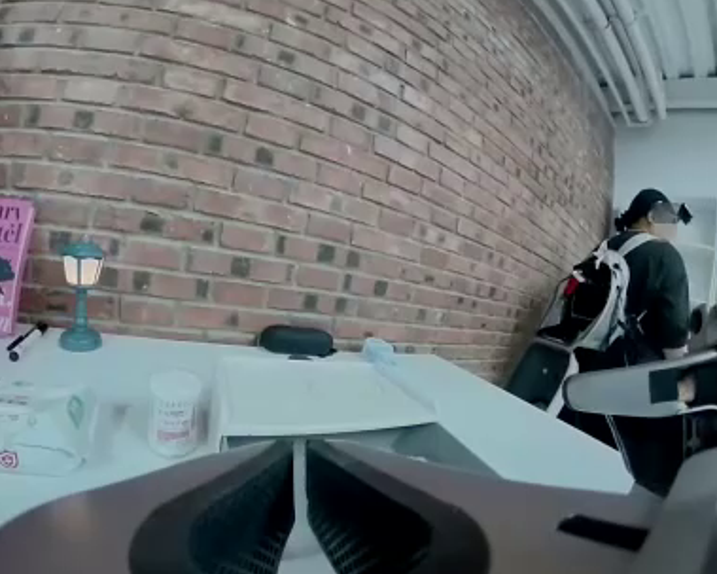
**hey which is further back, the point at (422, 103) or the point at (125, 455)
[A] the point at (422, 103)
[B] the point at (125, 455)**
A

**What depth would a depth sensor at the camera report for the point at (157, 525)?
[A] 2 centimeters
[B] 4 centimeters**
B

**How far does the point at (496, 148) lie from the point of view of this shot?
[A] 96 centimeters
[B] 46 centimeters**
A

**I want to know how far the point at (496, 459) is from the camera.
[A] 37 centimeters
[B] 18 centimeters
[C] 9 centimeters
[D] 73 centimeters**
A

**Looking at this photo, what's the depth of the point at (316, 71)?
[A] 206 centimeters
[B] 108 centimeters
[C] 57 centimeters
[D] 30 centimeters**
C

